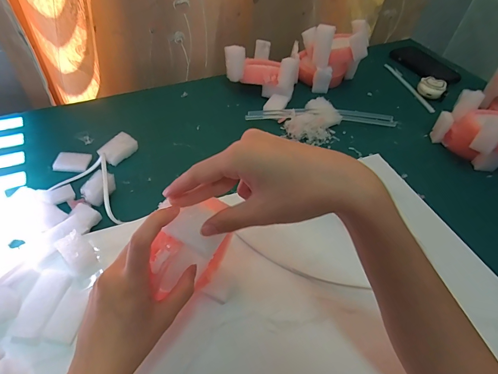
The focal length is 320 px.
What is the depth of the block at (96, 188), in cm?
40.8
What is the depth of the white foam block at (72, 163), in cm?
45.2
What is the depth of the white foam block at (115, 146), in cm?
46.9
